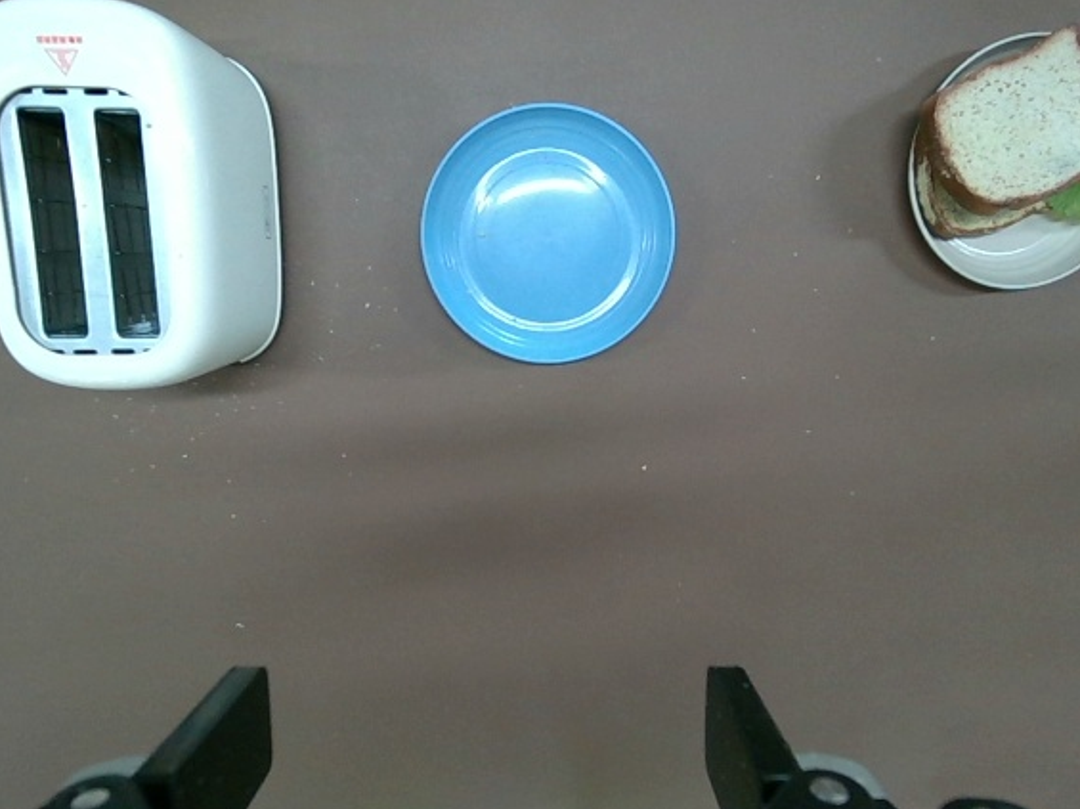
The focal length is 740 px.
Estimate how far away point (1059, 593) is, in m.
0.698
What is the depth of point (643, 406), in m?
0.635
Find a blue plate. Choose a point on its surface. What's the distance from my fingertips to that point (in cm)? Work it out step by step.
Where the fingertips would meet: at (491, 682), depth ≈ 16.4 cm
Blue plate: at (545, 220), depth ≈ 59.2 cm
Ahead = object depth - fingertip depth = 59.2 - 16.4 = 42.8 cm
Right of the fingertips ≈ 1.6 cm
Down from the fingertips ≈ -20.7 cm
Straight-line distance = sqrt(ahead^2 + right^2 + down^2) = sqrt(42.8^2 + 1.6^2 + (-20.7)^2) = 47.6 cm
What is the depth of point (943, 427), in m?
0.657
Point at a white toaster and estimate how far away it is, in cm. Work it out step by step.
Location: (125, 251)
Edge pixels: (116, 0), (116, 387)
Span in pixels = 387 - 0 = 387 px
Actual span ≈ 21.7 cm
Distance = focal length * actual span / span in pixels = 740 * 21.7 / 387 = 41.5 cm
